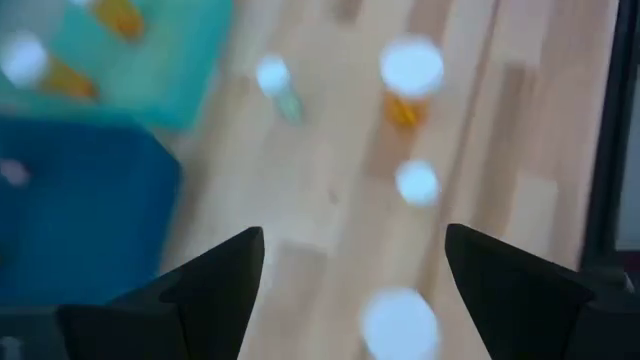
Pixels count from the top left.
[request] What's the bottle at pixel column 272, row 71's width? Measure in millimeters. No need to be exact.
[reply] around 23 mm
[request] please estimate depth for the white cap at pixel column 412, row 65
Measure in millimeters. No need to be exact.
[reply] around 247 mm
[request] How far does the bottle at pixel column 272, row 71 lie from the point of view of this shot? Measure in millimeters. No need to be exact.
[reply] around 272 mm
